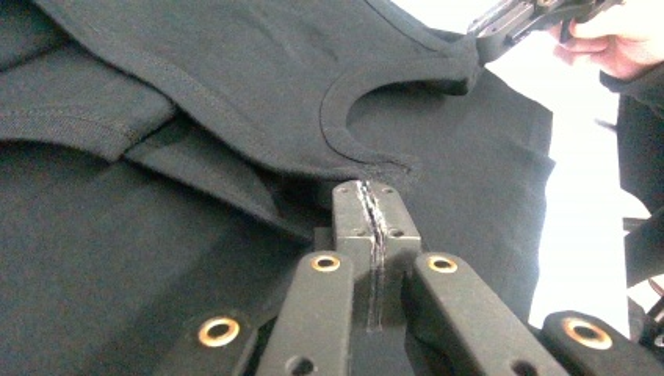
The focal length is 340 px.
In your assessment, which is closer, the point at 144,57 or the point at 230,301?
the point at 230,301

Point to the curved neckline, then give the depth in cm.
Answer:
[345,148], 17.7 cm

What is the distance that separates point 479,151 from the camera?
24.5 cm

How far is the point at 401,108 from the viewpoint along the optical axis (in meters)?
0.239

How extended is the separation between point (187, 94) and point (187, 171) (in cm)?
3.6

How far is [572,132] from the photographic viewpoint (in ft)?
1.049

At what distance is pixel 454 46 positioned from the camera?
232 millimetres

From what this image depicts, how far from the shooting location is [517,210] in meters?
0.225

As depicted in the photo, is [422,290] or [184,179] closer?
[422,290]

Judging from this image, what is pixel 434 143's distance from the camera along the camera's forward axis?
0.233 m

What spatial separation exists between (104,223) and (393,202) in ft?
0.376

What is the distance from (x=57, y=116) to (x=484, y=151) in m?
0.243

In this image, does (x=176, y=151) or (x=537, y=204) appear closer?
(x=176, y=151)

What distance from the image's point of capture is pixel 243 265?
0.144 m

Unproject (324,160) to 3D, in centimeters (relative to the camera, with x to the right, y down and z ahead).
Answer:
(-0.4, -1.4, 16.8)

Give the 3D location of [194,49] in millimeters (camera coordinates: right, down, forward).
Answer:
(-73, -74, 179)

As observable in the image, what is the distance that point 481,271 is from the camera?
0.614 ft

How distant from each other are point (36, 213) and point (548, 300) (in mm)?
254
